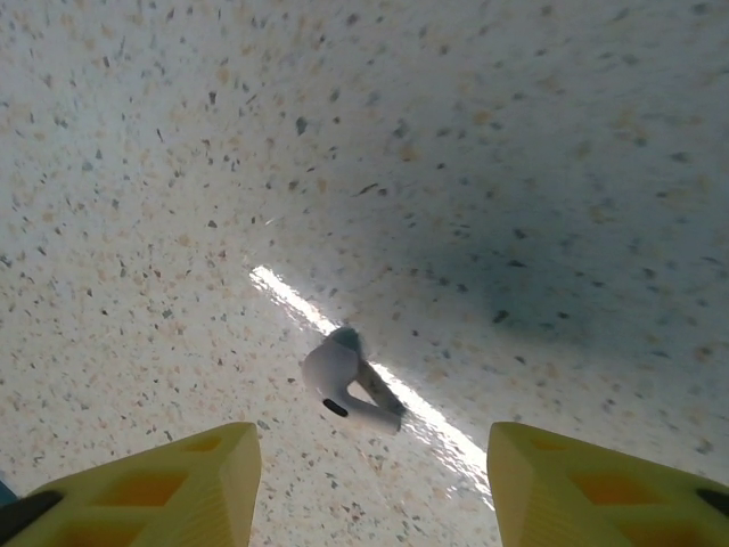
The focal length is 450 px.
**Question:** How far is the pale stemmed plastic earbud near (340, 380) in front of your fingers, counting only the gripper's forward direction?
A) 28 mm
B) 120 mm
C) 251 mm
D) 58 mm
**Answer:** A)

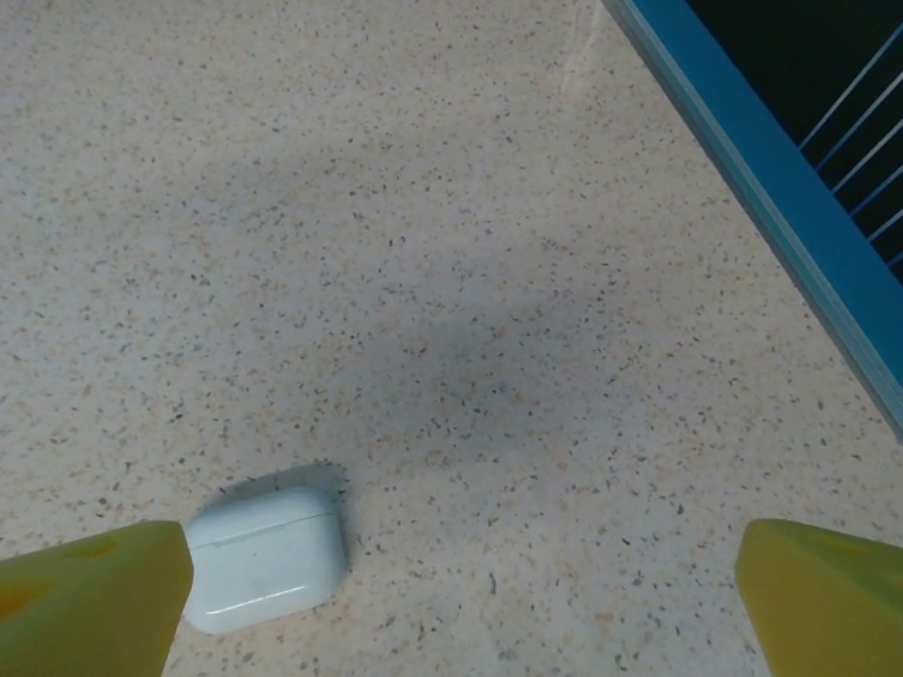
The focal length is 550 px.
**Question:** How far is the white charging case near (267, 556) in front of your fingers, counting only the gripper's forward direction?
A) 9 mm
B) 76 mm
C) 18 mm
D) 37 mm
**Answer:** B)

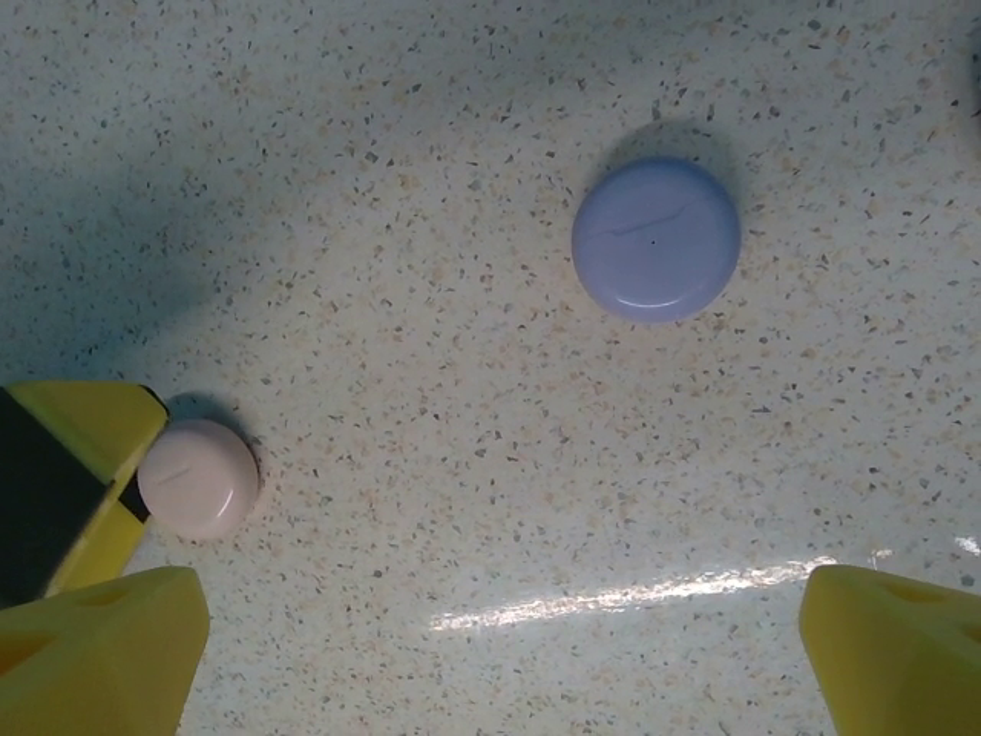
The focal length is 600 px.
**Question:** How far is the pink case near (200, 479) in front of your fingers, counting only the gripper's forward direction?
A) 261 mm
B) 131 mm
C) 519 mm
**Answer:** B)

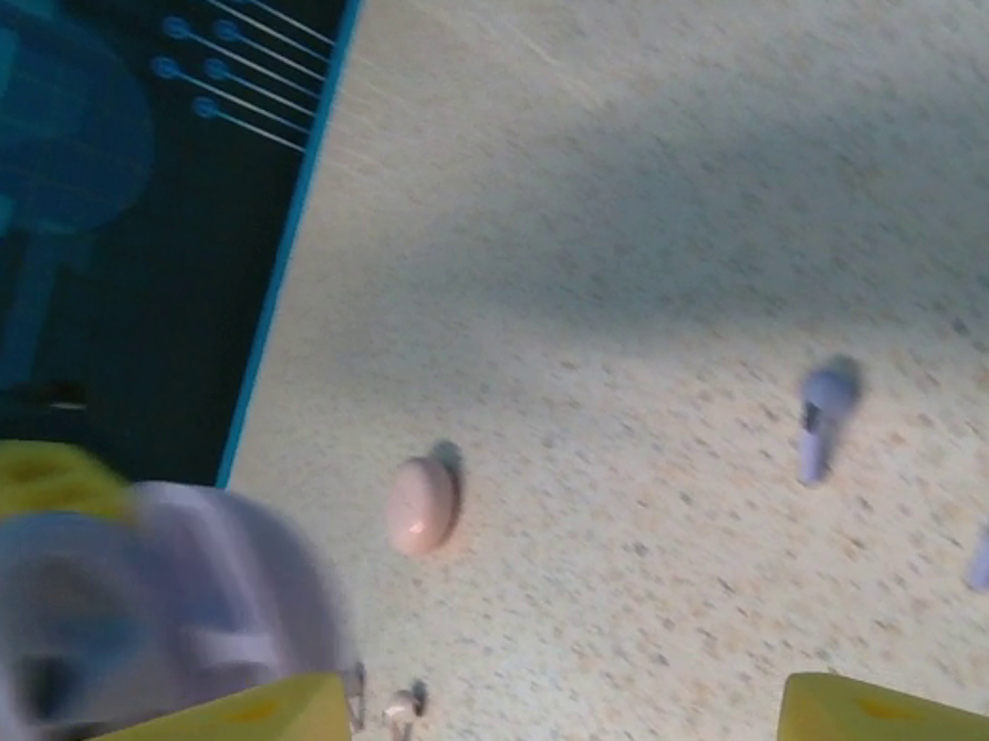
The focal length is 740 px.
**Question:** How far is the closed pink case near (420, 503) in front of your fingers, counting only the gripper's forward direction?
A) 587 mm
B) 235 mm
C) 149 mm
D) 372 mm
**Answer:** B)

